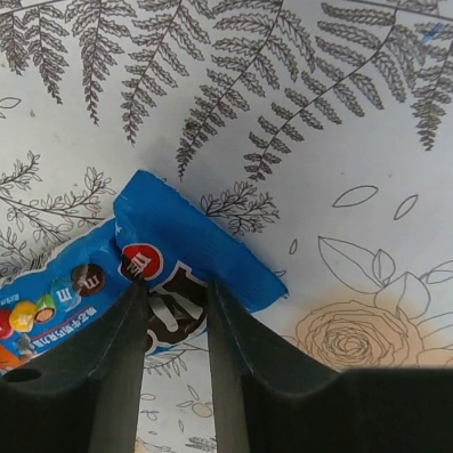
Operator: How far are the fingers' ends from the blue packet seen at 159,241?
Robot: Something like 0.024 m.
